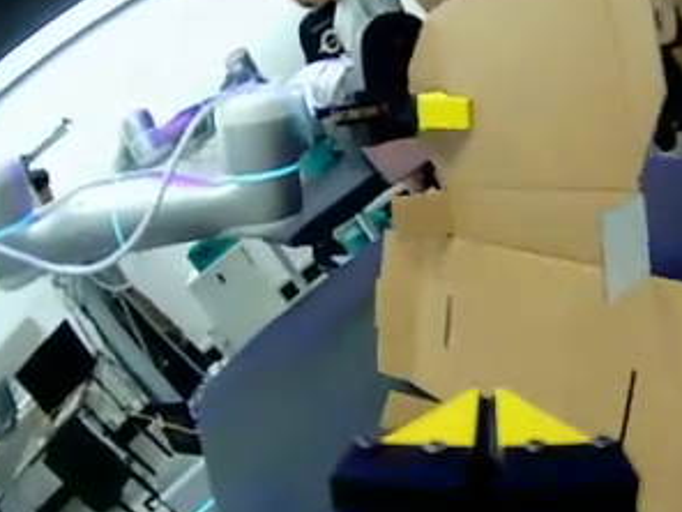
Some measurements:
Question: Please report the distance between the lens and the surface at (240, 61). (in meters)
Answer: 1.522 m

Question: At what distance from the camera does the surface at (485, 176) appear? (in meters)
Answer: 0.310 m

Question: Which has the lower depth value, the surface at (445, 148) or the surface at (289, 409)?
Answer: The surface at (445, 148)

